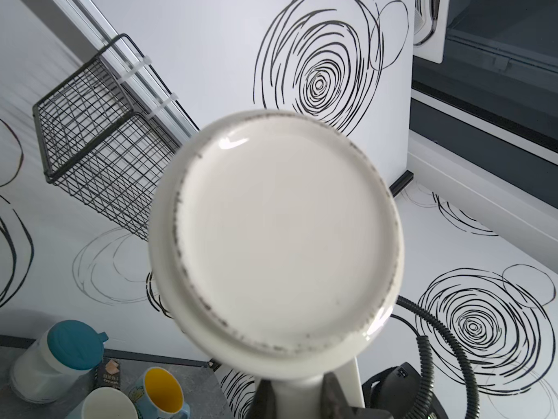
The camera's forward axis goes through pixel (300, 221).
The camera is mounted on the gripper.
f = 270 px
What is the camera-relative position of the teal lid, in centimeters, with the axes x right, y down, z forward?
(-34.4, 16.4, 41.8)
What is the camera-relative position of the white mug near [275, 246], in centimeters, with the axes x right, y down, z forward?
(-0.6, 0.5, 7.4)
